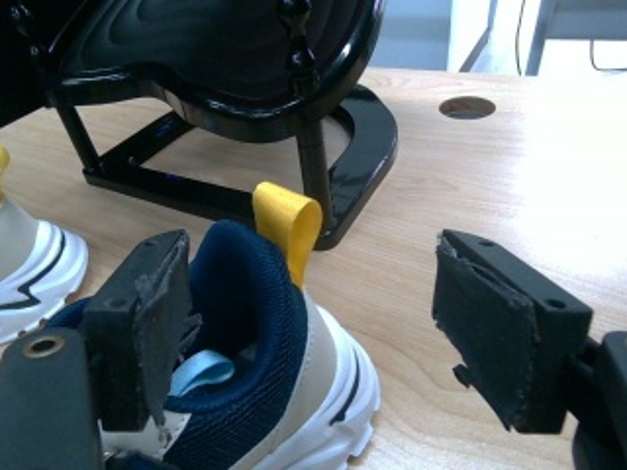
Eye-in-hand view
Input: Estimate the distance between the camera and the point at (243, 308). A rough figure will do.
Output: Roughly 16cm.
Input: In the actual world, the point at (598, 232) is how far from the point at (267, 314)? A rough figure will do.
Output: Roughly 24cm.
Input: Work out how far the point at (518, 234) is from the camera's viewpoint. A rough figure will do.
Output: Roughly 28cm.
